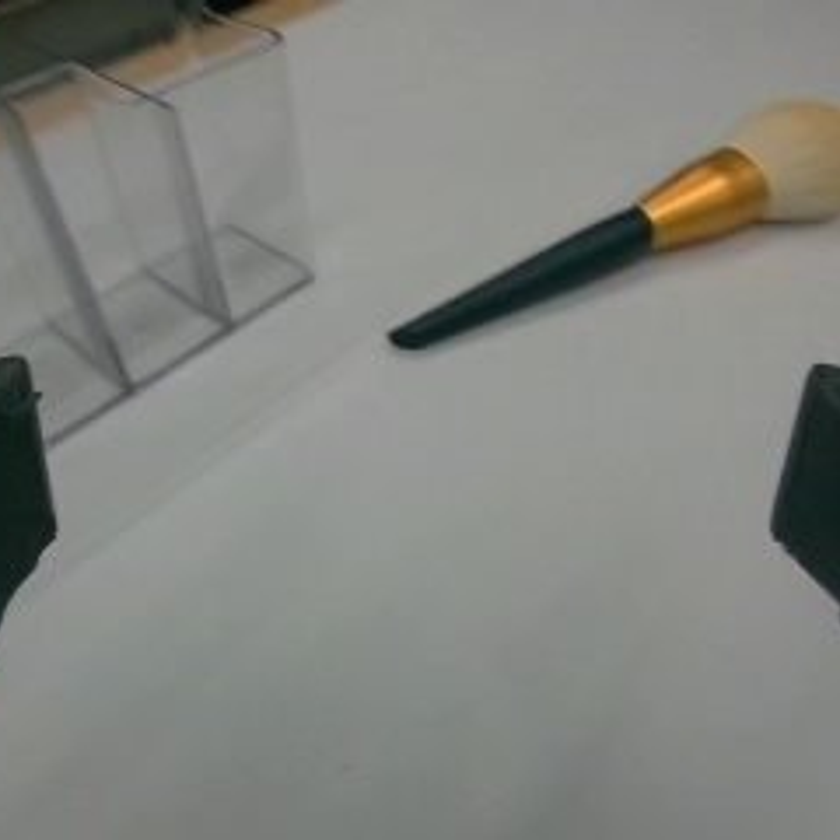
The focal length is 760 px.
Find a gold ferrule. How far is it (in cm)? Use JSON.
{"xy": [708, 201], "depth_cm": 26.5}
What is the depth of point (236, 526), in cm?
20.6
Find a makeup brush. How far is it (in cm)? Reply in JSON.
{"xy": [785, 173], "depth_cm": 26.6}
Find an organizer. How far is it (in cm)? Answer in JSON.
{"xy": [43, 145], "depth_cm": 18.9}
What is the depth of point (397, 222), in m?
0.306
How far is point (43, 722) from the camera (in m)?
0.172
